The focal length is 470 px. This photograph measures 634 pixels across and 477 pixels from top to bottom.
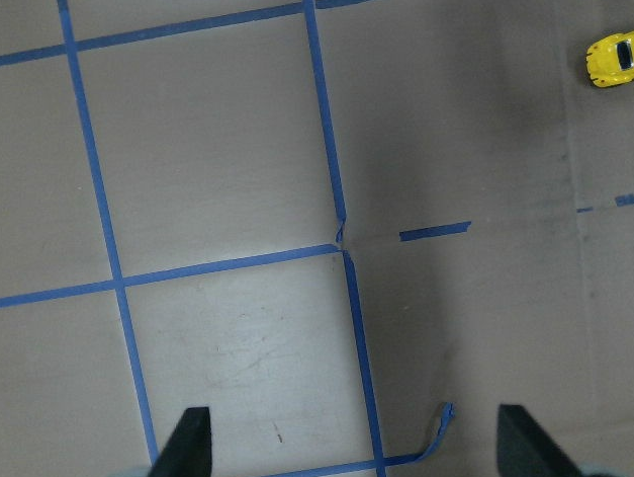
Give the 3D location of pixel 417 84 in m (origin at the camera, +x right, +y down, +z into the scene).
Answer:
(0.101, -0.154, 0.469)

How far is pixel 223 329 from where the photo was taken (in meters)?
0.497

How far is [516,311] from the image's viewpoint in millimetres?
490

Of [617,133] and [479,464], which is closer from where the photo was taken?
[617,133]

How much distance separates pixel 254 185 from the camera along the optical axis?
1.580ft

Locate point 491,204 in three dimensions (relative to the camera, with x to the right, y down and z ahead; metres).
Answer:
(0.180, -0.035, 0.479)

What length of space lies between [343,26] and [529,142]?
0.723ft

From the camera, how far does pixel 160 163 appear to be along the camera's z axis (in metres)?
0.481

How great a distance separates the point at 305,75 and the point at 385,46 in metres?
0.085

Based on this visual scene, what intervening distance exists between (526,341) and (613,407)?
0.122 m

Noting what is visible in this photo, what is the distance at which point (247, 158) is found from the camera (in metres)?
0.479

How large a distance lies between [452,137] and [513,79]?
8.2 cm

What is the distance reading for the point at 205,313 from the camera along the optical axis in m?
0.495

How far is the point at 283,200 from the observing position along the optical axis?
0.482 meters

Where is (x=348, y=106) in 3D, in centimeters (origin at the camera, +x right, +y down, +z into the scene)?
(3.2, -13.3, 47.2)

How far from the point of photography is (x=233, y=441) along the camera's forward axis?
0.509 meters

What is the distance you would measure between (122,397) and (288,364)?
183mm

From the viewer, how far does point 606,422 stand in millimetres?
501

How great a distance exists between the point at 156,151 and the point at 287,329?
0.751ft
